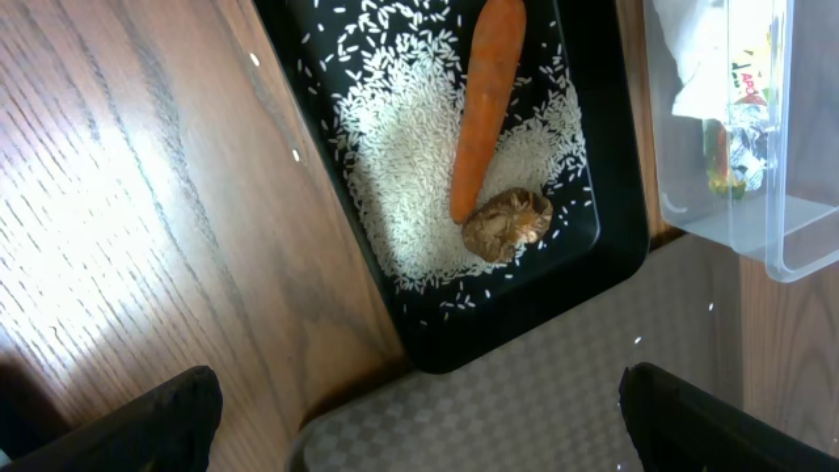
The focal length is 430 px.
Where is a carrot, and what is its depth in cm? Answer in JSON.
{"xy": [502, 20], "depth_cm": 23.4}
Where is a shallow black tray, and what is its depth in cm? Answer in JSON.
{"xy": [595, 256], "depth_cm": 32.9}
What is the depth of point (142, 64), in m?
0.212
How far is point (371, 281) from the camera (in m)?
0.286
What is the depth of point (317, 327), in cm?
28.5
